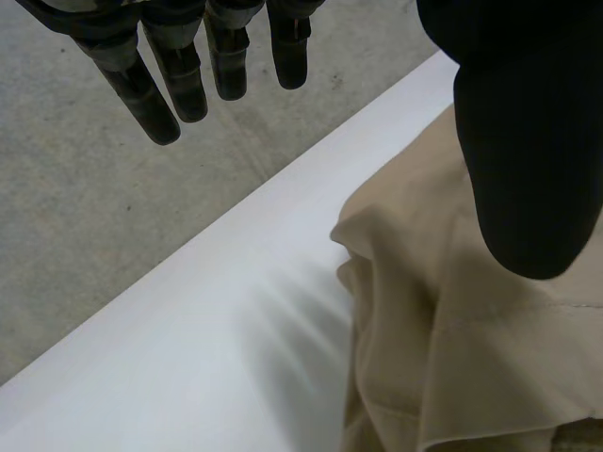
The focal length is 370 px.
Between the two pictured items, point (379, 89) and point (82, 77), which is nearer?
point (82, 77)

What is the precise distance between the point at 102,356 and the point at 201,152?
33.1 cm

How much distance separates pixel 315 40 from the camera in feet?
2.11

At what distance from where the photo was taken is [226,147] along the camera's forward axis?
617 millimetres

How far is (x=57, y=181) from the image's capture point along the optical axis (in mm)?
522

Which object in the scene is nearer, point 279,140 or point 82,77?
point 82,77

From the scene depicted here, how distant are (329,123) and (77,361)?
54.2cm

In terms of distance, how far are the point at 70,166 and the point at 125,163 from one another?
0.07m

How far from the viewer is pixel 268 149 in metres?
0.65

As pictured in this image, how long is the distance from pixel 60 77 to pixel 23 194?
0.554 ft

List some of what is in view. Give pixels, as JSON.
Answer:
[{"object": "tan cloth", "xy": [444, 320]}]

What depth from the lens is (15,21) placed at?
1.534 feet

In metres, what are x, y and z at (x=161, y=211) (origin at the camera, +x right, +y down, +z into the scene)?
(-0.226, -0.029, 0.594)

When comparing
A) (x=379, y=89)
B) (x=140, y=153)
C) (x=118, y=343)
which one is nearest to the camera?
(x=118, y=343)

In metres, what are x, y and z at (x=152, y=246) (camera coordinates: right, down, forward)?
(-0.244, 0.028, 0.600)

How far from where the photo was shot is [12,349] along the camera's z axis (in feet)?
1.79

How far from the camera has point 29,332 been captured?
1.807 feet

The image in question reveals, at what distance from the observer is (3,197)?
0.50m
